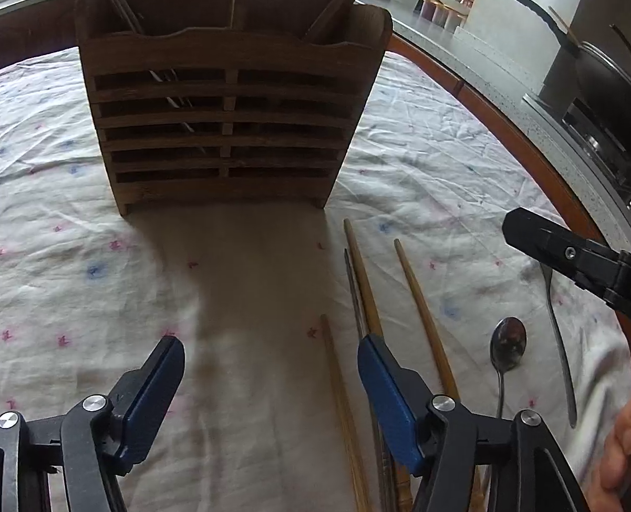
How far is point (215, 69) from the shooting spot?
0.127 metres

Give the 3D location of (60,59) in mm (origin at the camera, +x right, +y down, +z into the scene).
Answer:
(-350, -288, 290)

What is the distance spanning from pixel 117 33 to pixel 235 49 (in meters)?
0.054

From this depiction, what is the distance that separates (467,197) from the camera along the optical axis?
288mm

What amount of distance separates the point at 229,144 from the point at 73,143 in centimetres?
16.0

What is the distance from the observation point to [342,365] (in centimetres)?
16.1

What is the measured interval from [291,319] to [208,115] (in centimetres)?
11.4

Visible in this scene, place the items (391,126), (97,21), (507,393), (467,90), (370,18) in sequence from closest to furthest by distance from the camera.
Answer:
(97,21) < (370,18) < (507,393) < (391,126) < (467,90)

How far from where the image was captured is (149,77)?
0.120 metres

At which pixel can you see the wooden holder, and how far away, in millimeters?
[226, 121], 151 millimeters

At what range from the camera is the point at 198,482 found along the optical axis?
109 millimetres

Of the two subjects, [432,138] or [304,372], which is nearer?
[304,372]

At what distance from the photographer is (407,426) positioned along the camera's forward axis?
0.073 m

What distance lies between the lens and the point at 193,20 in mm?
137

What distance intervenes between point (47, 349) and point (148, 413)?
10.0cm

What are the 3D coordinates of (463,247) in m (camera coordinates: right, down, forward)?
(0.119, -0.007, 0.242)

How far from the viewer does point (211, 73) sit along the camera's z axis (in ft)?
0.423
